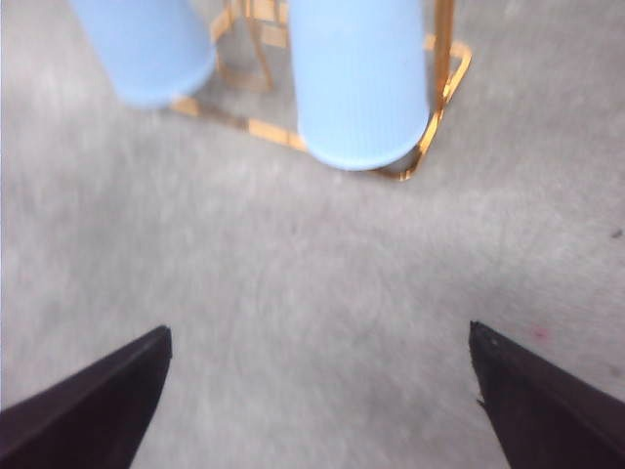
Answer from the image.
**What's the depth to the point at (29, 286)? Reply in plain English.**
It's roughly 0.315 m from the lens.

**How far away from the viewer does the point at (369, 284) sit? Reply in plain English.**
About 0.268 m.

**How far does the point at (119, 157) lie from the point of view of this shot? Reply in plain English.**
Around 0.361 m.

